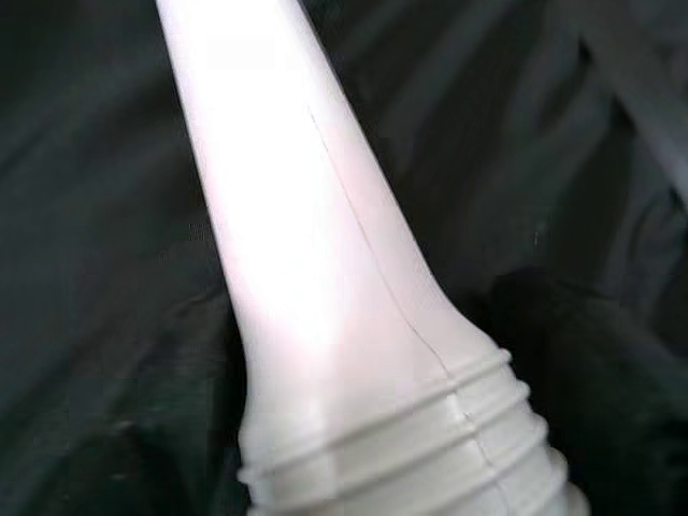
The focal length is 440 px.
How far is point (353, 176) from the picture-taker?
0.264ft

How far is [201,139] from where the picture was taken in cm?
8.7

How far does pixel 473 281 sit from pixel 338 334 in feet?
0.159

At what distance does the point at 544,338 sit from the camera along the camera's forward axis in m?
0.075

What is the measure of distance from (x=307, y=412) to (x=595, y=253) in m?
0.086

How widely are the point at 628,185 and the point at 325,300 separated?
0.311 feet

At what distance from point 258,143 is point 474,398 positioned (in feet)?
0.186

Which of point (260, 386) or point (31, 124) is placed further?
point (31, 124)

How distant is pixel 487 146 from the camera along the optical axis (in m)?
0.115

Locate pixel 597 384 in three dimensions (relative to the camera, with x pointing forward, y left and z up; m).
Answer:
(0.064, -0.037, -0.019)

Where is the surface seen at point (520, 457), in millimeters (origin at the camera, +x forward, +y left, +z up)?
(62, -25, -29)

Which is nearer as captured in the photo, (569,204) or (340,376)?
(340,376)

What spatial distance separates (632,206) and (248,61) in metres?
0.102

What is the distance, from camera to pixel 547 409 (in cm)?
7.4

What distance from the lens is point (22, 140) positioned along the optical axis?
0.095m

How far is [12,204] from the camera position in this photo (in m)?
0.093

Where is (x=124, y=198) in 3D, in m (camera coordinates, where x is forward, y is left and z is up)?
(0.099, 0.050, 0.013)

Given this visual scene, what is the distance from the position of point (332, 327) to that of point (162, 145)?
66 mm

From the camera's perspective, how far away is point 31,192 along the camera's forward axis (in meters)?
0.095

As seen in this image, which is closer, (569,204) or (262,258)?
(262,258)

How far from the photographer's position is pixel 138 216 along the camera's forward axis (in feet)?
0.321
